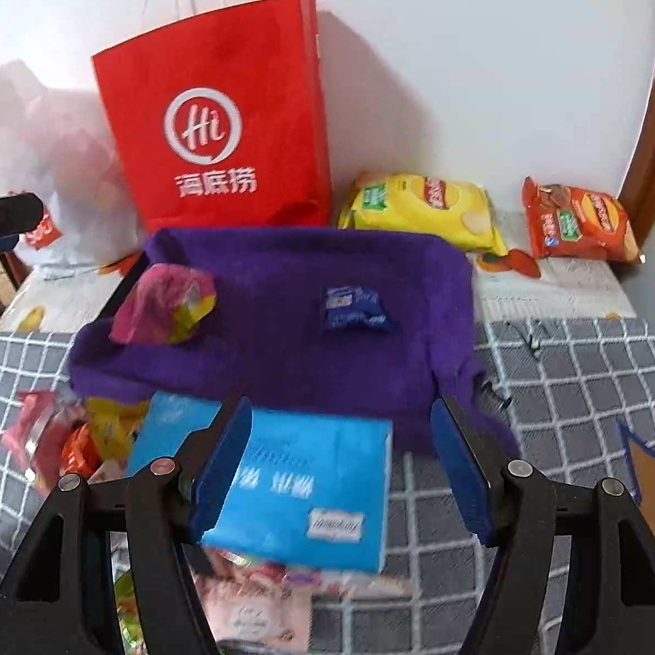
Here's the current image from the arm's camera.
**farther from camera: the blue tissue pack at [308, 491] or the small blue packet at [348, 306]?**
the small blue packet

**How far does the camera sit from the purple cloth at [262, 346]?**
0.29 meters

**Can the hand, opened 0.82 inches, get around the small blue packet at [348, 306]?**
no

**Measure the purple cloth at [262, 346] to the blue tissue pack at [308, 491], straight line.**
0.15 meters

